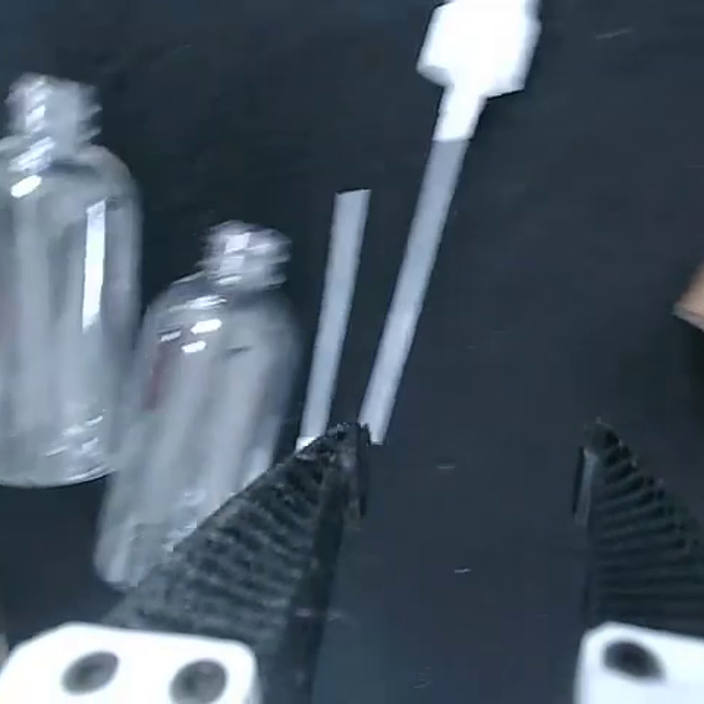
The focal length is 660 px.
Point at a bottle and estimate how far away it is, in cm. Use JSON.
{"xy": [52, 206], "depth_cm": 17.9}
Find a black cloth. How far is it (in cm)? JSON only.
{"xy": [250, 109], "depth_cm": 19.4}
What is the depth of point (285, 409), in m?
0.22
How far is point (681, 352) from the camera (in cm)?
21.1
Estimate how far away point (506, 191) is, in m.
0.20
